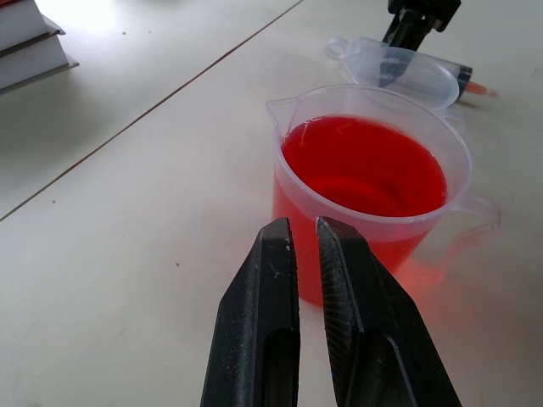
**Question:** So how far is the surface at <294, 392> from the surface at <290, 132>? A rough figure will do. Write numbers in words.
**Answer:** Twelve centimetres

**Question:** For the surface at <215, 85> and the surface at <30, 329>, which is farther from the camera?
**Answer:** The surface at <215, 85>

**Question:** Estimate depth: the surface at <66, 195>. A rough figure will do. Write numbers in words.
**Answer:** Twenty-four centimetres

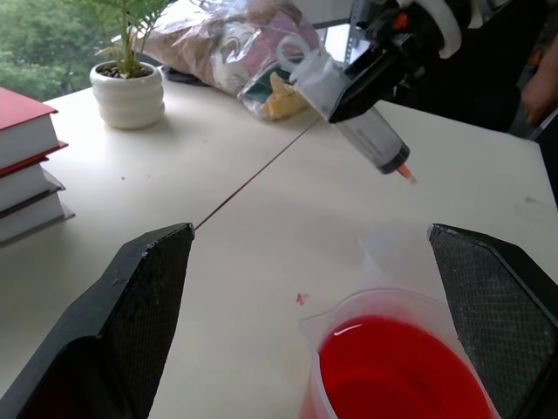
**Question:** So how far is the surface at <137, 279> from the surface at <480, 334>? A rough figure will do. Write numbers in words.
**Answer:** Seven centimetres

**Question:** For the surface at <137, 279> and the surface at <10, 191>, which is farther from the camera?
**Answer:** The surface at <10, 191>

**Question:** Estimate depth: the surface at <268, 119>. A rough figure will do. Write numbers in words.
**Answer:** Fifty-seven centimetres

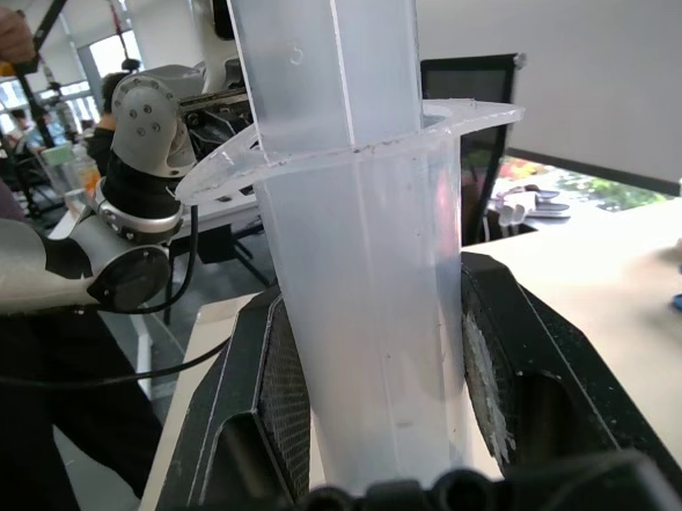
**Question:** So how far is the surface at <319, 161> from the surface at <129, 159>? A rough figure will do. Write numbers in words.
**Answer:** Twenty-eight centimetres

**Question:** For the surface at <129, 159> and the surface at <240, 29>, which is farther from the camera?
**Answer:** The surface at <129, 159>

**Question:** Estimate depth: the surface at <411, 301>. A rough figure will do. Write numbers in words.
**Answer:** Eight centimetres

